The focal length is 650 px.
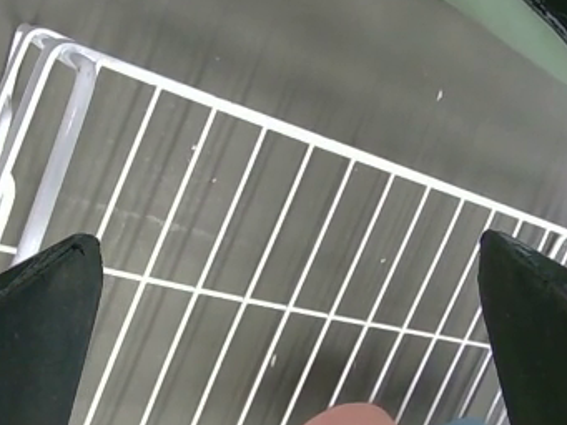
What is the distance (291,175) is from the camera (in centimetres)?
35.5

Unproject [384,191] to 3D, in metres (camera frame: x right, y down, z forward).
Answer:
(0.060, -0.013, 0.387)

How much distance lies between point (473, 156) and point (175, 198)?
0.200 m

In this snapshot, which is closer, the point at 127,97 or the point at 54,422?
the point at 54,422

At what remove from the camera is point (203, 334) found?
36.3 cm

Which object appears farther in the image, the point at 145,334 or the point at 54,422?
the point at 145,334

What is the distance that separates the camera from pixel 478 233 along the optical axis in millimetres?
439

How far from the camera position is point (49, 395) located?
122 millimetres

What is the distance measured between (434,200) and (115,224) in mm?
201

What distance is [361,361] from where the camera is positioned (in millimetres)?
426

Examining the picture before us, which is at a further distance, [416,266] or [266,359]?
[416,266]

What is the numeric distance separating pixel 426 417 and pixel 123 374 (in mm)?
233

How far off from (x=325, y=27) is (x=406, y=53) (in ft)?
0.187

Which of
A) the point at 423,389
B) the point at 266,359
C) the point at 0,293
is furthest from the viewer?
the point at 423,389

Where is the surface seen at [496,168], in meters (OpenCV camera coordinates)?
(0.141, -0.029, 0.428)

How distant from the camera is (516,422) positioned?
0.126 meters

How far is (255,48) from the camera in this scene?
32.2 centimetres

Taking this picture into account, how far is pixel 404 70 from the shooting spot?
1.208ft

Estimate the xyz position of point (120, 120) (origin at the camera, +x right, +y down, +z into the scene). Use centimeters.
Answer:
(-7.6, -4.3, 30.2)

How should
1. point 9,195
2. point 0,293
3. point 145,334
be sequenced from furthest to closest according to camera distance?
1. point 145,334
2. point 9,195
3. point 0,293

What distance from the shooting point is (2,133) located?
0.277 m

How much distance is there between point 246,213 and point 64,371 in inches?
8.83

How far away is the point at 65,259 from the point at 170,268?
0.212 m
